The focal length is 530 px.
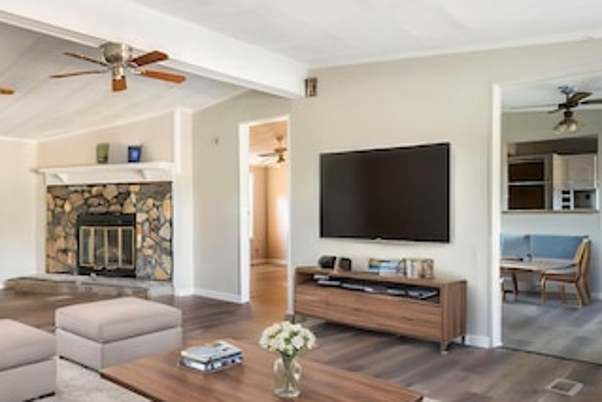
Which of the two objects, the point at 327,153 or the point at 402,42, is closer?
the point at 402,42

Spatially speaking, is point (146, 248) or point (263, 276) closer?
point (146, 248)

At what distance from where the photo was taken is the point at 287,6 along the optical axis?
12.3 feet

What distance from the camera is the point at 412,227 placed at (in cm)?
514

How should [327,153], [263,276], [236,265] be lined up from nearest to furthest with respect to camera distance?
[327,153]
[236,265]
[263,276]

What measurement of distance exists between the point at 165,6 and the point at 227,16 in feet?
1.55

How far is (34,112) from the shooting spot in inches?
252

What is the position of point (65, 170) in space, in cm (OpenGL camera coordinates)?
(-353, 45, -750)

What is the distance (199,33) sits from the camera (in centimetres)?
419

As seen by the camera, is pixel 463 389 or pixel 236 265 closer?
pixel 463 389

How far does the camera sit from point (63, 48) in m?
4.35

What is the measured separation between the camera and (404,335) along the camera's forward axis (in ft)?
15.5

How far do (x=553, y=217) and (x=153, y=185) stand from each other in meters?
5.52

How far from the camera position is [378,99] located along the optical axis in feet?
17.4

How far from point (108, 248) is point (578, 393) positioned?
5.95 m

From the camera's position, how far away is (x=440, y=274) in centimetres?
502

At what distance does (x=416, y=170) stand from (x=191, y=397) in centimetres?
341

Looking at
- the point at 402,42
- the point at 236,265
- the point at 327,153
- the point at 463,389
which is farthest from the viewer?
the point at 236,265

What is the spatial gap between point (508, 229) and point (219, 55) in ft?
18.5

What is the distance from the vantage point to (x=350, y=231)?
17.9 feet

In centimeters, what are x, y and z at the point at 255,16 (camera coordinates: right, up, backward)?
(-36, 135, -392)

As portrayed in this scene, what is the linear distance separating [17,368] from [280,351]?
5.60 feet

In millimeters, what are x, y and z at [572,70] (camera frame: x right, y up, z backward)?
(2006, 984, -4444)
